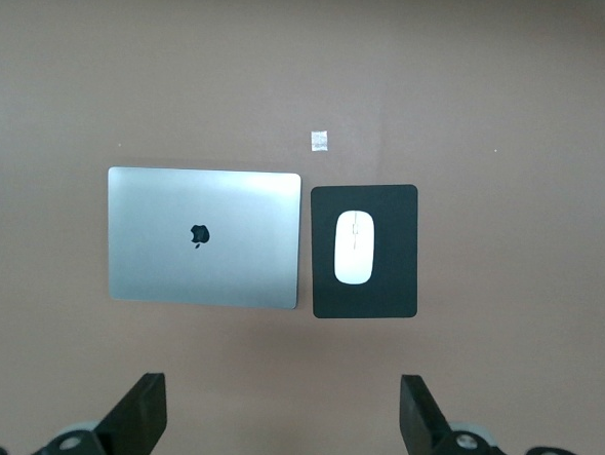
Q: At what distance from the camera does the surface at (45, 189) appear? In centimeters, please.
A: 64.7
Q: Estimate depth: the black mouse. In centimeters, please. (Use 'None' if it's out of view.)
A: None
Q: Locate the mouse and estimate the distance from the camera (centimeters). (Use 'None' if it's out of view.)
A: (355, 248), 61.7 centimeters
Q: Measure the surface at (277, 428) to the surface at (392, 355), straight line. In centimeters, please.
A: 22.5
